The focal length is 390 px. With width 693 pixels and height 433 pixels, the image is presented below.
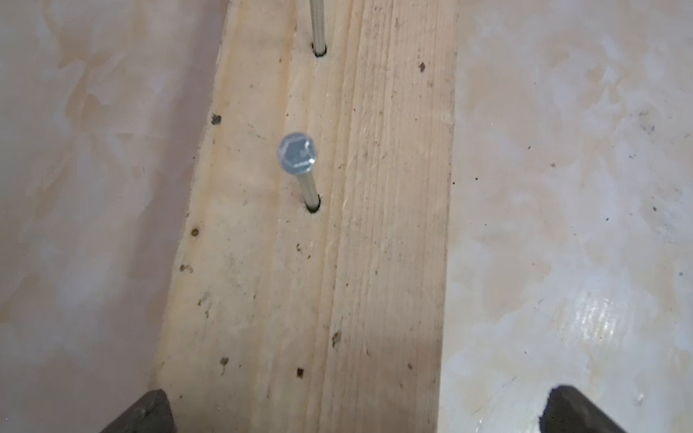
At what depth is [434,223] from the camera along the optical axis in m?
0.121

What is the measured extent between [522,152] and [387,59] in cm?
7.9

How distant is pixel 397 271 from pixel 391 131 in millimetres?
42

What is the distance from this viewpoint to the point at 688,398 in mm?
155

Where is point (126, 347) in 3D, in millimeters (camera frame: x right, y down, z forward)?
(-80, 44, 145)

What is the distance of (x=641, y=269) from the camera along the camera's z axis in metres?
0.163

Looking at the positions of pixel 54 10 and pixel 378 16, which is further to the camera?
pixel 54 10

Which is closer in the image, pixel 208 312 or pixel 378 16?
pixel 208 312

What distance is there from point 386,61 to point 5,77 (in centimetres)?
15.7

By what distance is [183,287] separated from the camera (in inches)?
4.41

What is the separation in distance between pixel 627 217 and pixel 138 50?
8.77 inches

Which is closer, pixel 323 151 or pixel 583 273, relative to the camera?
pixel 323 151

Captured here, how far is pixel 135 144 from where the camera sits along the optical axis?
0.159m

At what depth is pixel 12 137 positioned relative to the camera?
0.156 meters

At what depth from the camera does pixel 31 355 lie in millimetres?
143

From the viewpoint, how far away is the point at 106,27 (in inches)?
6.56

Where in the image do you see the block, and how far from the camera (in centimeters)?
(323,284), 11.5 centimeters

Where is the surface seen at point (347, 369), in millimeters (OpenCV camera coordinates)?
(0, 40, 112)
